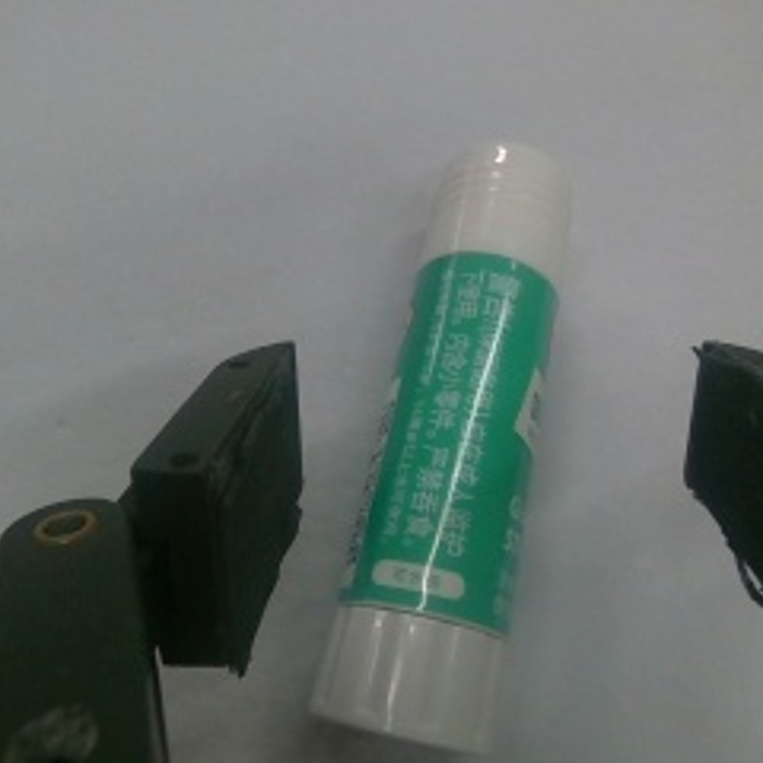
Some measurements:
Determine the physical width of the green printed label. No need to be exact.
around 2 centimeters
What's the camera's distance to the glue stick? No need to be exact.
around 9 centimeters
